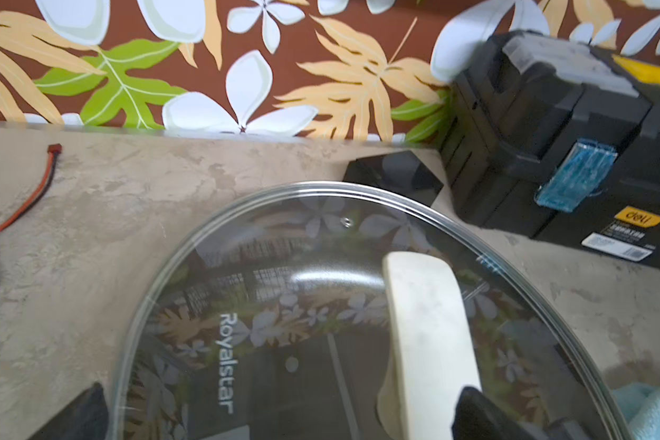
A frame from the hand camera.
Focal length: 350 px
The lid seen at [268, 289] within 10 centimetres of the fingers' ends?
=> nope
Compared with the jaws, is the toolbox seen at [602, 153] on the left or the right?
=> right
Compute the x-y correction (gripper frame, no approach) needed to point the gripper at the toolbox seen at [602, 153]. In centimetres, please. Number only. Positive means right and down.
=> 32.5, 2.8
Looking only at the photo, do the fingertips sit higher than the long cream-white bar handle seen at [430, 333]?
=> nope
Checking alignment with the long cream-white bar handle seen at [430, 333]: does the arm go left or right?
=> right
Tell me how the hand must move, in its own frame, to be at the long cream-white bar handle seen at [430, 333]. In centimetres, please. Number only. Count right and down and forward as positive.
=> 6.9, 3.7, 6.2
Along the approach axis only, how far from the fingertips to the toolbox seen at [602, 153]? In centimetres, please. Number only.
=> 28.3
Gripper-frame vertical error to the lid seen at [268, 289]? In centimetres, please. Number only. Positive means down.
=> 10.6
